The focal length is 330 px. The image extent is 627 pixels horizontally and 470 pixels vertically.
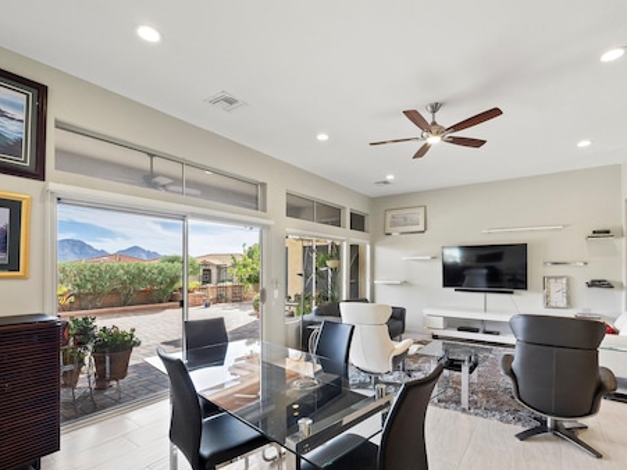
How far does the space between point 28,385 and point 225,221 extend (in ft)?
8.02

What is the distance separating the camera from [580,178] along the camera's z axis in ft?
17.3

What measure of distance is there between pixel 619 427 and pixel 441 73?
11.4 ft

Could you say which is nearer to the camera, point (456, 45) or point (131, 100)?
point (456, 45)

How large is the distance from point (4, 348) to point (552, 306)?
6.80 metres

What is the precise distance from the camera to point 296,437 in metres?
1.50

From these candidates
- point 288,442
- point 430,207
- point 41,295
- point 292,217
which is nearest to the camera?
point 288,442

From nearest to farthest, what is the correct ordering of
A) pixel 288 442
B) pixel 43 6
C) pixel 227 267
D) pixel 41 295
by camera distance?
pixel 288 442 → pixel 43 6 → pixel 41 295 → pixel 227 267

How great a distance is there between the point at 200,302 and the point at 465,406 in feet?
10.1

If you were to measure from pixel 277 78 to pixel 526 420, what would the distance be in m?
3.78

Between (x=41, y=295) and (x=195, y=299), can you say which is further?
(x=195, y=299)

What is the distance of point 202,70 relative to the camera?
2.83m

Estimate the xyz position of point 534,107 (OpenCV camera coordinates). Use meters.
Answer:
(2.25, -1.27, 3.28)

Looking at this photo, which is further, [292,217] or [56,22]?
[292,217]

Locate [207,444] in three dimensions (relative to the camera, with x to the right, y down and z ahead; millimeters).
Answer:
(-579, 1166, 1811)

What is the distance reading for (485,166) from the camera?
5.21 metres

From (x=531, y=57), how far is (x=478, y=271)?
167 inches

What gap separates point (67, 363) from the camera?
2971 millimetres

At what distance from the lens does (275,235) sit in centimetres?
496

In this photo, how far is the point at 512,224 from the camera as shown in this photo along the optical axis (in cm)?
583

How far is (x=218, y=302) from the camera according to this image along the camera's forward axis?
419 centimetres

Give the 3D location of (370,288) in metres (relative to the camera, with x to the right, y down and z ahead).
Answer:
(1.31, 1.24, 7.35)

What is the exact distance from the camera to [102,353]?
3.21 meters
